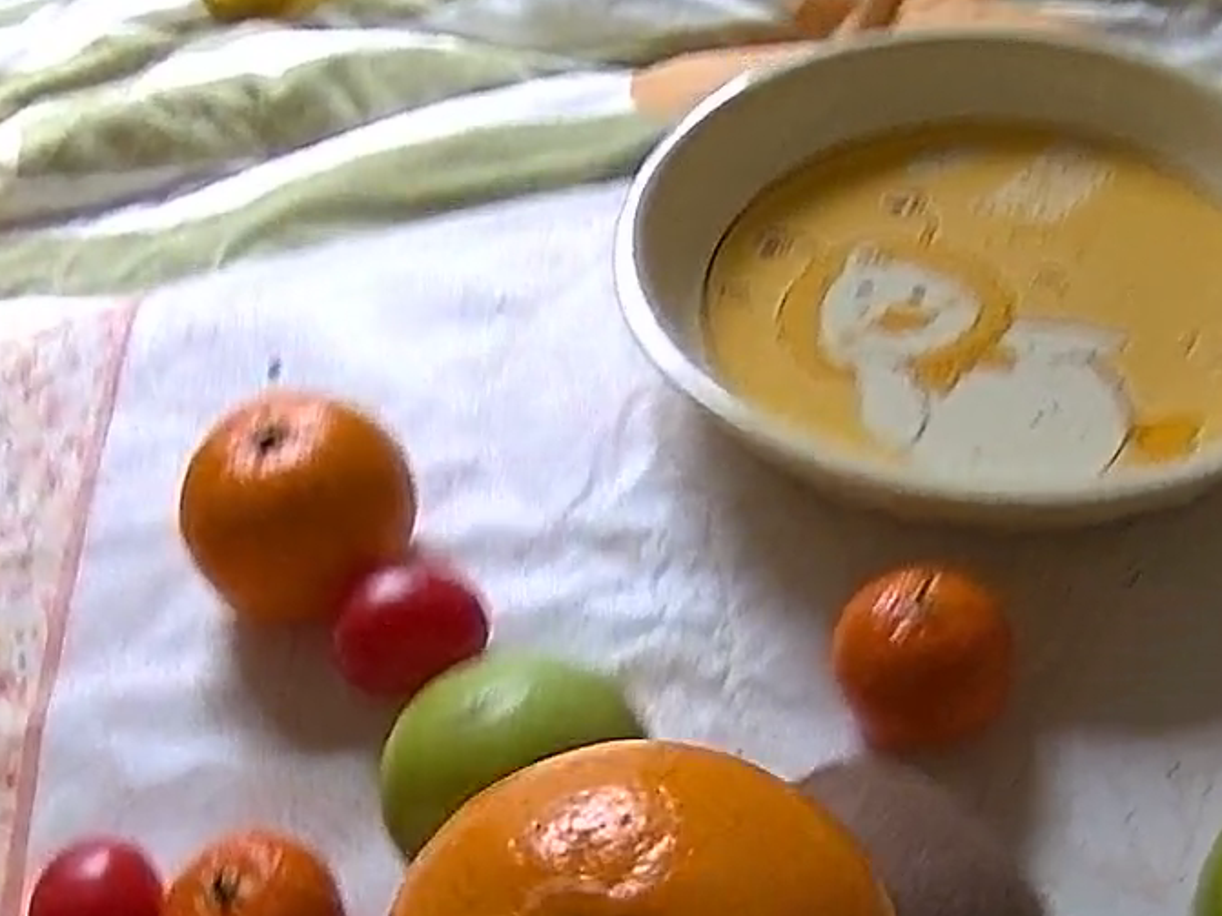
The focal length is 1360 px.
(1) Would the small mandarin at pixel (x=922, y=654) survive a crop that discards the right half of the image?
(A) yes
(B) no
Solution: (B) no
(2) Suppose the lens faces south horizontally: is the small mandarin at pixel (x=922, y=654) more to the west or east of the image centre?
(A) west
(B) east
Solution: (A) west
